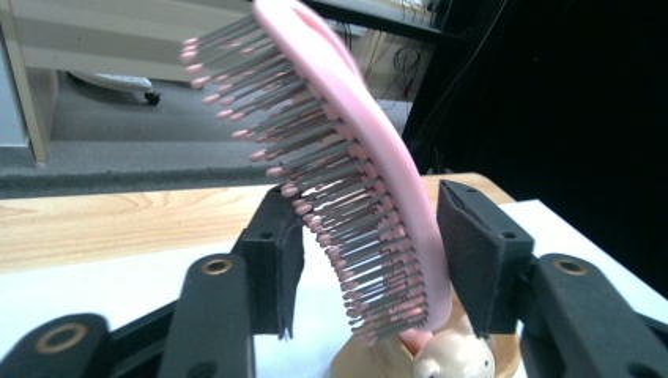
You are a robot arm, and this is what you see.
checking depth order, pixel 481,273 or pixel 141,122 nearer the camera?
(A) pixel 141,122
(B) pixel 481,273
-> B
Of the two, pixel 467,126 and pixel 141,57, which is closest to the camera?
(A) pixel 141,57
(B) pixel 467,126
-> A
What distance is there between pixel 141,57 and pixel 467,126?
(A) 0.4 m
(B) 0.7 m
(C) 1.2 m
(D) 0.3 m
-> C
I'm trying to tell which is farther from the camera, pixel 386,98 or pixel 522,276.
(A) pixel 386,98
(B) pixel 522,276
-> A
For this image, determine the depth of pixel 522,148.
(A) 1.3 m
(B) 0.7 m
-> A
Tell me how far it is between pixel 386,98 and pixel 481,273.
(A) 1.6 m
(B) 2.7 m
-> A
